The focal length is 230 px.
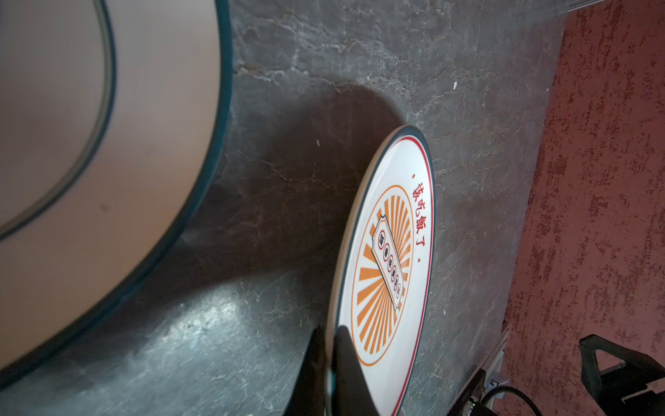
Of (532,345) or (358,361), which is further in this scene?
(532,345)

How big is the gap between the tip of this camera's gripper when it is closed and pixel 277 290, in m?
0.04

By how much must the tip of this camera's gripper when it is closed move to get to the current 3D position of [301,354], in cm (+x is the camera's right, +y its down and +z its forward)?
(-1.7, 3.5, 5.2)

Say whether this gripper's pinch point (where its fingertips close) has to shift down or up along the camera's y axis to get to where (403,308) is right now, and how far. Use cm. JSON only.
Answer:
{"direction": "down", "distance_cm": 3.1}

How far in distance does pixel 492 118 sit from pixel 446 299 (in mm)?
224

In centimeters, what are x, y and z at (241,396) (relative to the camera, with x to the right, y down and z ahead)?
(-4.6, 9.3, 12.2)

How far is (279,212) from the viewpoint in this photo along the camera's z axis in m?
0.12

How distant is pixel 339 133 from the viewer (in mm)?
137

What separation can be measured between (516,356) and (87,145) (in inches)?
34.62

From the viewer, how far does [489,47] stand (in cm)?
25.8

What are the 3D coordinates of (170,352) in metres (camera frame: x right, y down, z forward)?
(-0.066, 0.056, 0.097)

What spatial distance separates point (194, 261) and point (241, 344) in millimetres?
49

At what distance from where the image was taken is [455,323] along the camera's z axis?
1.099 feet

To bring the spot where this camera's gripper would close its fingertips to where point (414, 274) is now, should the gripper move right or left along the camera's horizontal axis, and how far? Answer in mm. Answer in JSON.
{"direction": "right", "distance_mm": 77}

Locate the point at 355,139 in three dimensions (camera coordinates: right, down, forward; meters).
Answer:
(0.016, -0.039, 0.147)

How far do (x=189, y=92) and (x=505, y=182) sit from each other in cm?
45.5

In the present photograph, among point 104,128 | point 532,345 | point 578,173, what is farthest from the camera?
point 532,345

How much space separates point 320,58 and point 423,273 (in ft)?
0.61

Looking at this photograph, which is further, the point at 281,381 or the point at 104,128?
the point at 281,381

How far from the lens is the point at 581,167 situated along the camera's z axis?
52.0 cm

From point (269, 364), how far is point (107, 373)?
7.0cm

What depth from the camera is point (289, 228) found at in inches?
4.92

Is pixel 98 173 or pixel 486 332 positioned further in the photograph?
pixel 486 332

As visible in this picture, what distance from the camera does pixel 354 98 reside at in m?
0.14

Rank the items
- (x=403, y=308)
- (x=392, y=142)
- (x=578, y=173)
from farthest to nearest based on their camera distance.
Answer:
(x=578, y=173), (x=403, y=308), (x=392, y=142)

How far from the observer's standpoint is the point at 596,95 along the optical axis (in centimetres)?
50.0

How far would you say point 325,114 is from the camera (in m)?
0.13
